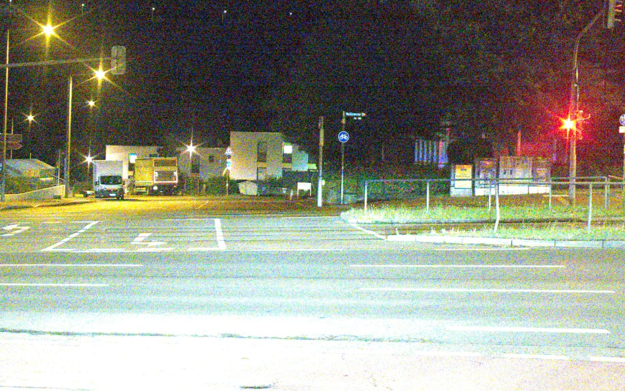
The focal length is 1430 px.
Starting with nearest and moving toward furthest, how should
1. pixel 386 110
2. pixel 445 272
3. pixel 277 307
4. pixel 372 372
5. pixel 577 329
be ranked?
pixel 372 372 < pixel 577 329 < pixel 277 307 < pixel 445 272 < pixel 386 110

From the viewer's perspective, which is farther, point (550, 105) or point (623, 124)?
point (623, 124)

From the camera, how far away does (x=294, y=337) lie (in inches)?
504

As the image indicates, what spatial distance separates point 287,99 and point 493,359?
64.7 m

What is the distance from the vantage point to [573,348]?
1241cm

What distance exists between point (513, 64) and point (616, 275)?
32520 mm

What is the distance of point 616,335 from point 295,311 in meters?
3.31

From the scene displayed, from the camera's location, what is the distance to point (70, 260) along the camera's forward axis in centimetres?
2151

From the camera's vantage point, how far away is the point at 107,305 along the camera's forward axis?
15.0 m

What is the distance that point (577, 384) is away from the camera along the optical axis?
1036 centimetres

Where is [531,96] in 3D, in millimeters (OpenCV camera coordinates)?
(8280, -3699, 53874)

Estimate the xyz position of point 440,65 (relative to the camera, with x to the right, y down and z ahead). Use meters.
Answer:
(5.31, -5.35, 59.14)

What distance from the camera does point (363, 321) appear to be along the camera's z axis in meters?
14.0

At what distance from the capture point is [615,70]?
203 feet

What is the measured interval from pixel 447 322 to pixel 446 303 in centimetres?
160

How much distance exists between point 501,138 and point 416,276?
148ft

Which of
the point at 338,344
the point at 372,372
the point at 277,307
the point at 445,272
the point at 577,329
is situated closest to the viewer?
the point at 372,372

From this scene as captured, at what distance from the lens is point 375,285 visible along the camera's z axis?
17666 millimetres

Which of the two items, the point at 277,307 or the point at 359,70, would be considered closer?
the point at 277,307

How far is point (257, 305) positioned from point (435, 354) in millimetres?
3919

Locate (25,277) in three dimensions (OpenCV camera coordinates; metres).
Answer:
(-3.71, 1.06, 18.37)

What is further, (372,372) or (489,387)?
(372,372)

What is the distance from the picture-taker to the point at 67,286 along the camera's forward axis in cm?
1720
